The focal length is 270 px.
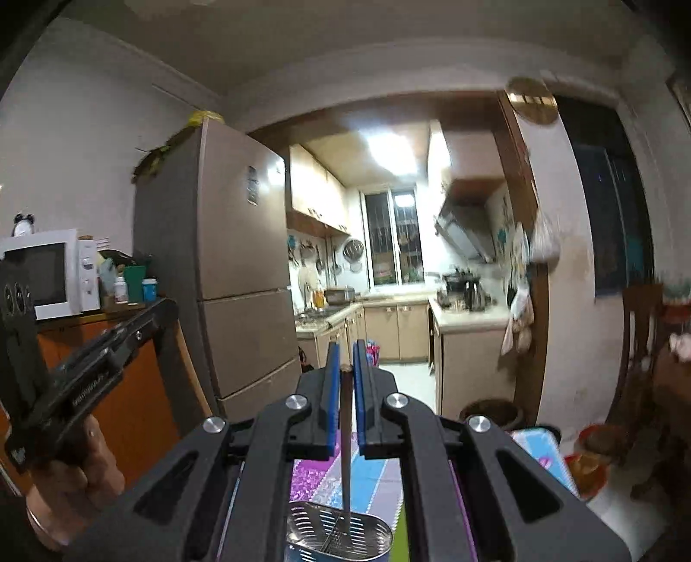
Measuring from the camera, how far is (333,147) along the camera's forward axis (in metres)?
2.269

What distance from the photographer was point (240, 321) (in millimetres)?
946

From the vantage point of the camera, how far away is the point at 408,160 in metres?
2.712

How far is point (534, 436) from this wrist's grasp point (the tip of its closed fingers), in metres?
0.636

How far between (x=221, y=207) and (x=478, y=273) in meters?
2.355

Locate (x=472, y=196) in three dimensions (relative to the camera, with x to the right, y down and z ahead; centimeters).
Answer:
(96.2, -68.6, 179.1)

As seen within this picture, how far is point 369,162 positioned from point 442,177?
114.9cm

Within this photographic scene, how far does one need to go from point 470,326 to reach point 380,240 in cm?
231.4

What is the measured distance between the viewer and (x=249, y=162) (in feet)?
3.322

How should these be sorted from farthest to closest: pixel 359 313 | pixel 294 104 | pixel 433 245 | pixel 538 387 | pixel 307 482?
pixel 433 245 → pixel 359 313 → pixel 294 104 → pixel 538 387 → pixel 307 482

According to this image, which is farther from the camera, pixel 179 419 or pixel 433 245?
pixel 433 245

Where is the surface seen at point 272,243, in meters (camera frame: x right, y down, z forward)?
(-0.347, -0.198, 1.186)

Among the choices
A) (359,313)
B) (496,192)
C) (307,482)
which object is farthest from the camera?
(359,313)

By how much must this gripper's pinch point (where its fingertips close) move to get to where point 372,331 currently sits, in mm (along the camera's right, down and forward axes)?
(290, 506, 2970)

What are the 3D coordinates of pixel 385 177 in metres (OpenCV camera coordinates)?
(0.497, -1.407, 3.203)

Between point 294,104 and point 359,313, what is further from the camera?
point 359,313

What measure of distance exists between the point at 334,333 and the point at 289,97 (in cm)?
176.1

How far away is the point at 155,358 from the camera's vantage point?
78.8cm

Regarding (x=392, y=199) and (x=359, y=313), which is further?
(x=392, y=199)

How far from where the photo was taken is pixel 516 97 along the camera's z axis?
3.250ft

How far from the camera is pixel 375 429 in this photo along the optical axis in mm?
69

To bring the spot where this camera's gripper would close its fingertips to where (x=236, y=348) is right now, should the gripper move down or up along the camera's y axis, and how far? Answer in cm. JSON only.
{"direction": "down", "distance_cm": 19.7}

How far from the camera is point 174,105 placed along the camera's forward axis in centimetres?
111.5

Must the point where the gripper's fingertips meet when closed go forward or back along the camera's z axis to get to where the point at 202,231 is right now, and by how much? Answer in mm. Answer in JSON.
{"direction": "forward", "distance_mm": 661}

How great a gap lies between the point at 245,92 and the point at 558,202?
212.7cm

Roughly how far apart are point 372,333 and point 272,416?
3093 mm

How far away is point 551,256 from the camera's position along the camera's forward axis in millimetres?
1011
